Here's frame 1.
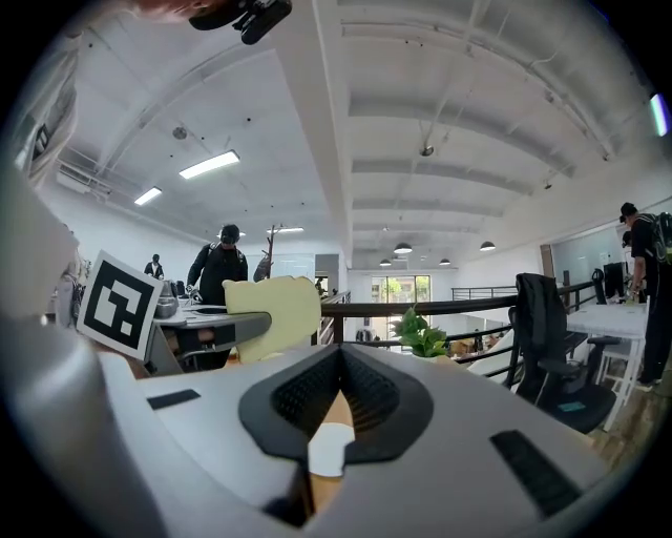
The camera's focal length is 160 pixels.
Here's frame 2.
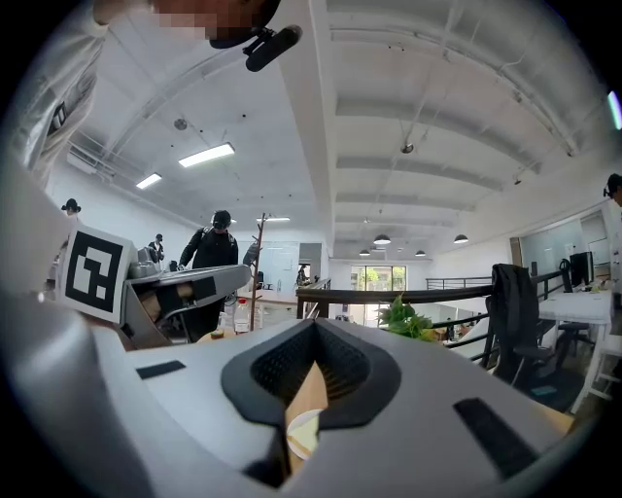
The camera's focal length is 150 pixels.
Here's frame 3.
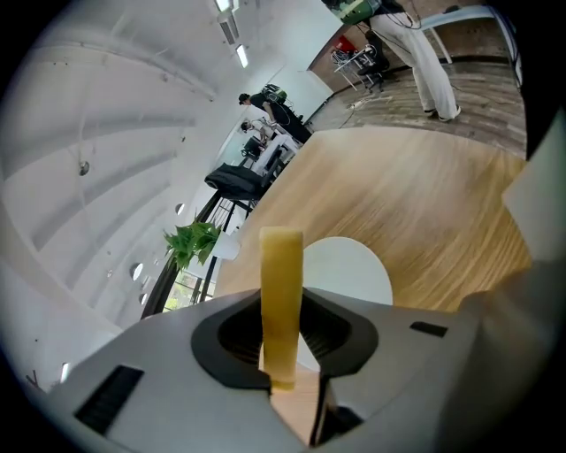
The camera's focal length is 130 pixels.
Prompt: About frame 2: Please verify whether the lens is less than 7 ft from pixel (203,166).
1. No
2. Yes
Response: 1

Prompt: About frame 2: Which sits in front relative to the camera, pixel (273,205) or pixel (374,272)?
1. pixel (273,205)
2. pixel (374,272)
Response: 1

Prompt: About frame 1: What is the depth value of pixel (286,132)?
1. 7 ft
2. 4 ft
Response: 1

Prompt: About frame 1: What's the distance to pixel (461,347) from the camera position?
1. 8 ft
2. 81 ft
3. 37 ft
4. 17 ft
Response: 4

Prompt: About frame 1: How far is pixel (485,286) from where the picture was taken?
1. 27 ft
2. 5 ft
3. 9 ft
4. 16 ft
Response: 4

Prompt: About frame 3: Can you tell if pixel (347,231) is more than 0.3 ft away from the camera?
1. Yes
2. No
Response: 1

